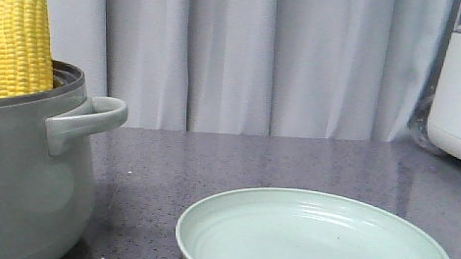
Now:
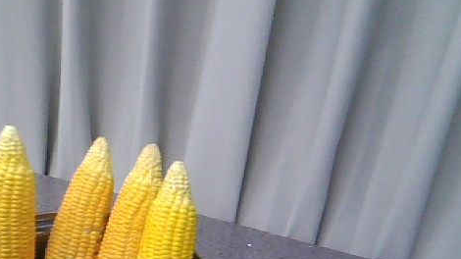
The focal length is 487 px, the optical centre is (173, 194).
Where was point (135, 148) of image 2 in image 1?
out of view
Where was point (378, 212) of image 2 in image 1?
[236, 83]
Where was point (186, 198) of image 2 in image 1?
out of view
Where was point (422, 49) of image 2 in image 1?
out of view
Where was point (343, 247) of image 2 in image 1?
[213, 127]
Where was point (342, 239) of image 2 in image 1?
[211, 120]
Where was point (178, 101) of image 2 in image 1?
hidden
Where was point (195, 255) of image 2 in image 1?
[56, 61]
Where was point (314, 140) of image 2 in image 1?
[166, 20]
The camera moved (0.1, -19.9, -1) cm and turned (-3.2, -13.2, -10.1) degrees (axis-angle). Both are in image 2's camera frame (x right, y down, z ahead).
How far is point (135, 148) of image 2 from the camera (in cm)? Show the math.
In image 1: out of view, so can't triangulate
Estimated depth ≈ 76.3 cm
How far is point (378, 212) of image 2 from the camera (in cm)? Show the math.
In image 1: (236, 83)
Lens distortion: small
Corrected for the turn = (236, 83) rotated by (3.2, 13.2, 10.1) degrees = (380, 70)
Shift in y = 70 − 212 = -142 px
Pixels from centre = 70 − 194 = -124 px
Depth = (focal length × move down − pixels from centre × move ahead) ÷ shift = (487 × (-19.9) − (-124) × (-1)) ÷ (-142) = (-9691.3 − 124) ÷ (-142) = -9815.3 ÷ (-142) = 69.1 cm
